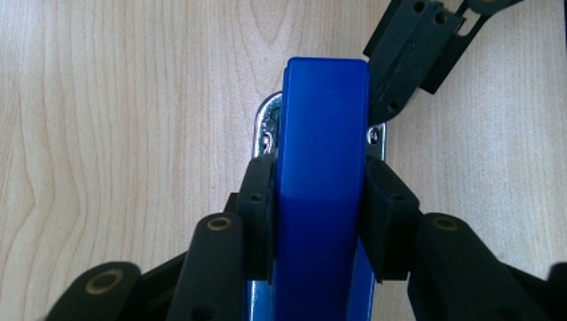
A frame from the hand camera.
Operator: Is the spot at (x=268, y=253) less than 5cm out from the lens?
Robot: No.
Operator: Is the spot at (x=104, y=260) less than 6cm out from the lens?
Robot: No.
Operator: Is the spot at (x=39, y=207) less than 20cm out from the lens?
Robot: Yes.
